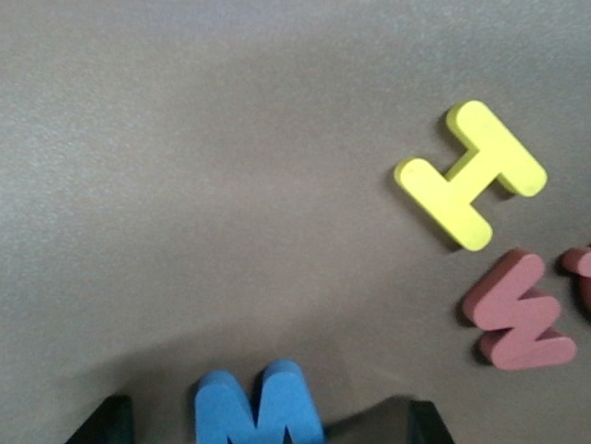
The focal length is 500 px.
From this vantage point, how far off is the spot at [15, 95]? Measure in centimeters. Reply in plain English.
Depth: 13 cm.

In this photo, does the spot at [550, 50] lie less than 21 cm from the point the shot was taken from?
Yes

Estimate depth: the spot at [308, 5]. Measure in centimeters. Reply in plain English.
13 cm from the camera.

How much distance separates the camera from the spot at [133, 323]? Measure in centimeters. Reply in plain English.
The camera is 14 cm from the spot at [133, 323].

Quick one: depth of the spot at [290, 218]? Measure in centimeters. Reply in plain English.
14 cm or so.

